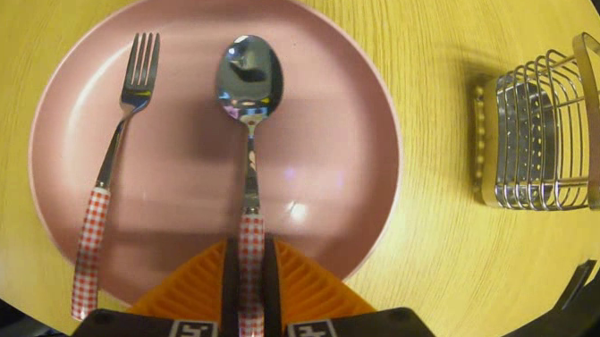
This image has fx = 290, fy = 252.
Please tell me the depth of the spot at (390, 63) as seen from the camera. Approximately 178 millimeters
Does the fork at (115, 147) lie beyond 69 millimeters of the camera? True or false? True
How far is the pink plate at (328, 94) from where the picture was taken? Approximately 164 millimeters
Find the depth of the spoon at (249, 94). Approximately 159 millimeters
